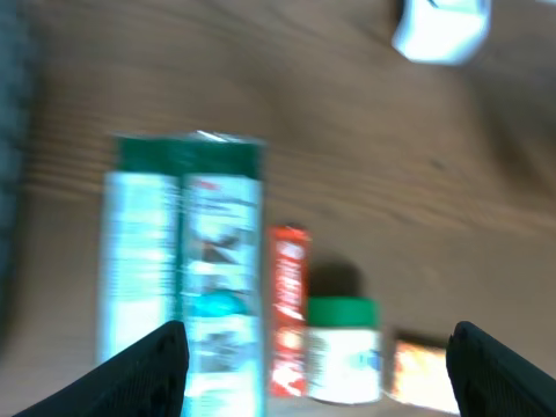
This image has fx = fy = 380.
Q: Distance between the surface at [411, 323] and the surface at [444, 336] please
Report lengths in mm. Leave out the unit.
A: 40
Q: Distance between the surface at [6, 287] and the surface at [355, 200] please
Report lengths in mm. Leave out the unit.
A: 325
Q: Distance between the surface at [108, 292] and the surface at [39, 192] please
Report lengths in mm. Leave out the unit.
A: 112
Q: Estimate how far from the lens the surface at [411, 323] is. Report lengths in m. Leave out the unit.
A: 0.38
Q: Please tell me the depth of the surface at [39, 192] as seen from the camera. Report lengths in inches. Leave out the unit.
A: 14
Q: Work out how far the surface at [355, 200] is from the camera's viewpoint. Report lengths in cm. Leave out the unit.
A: 40
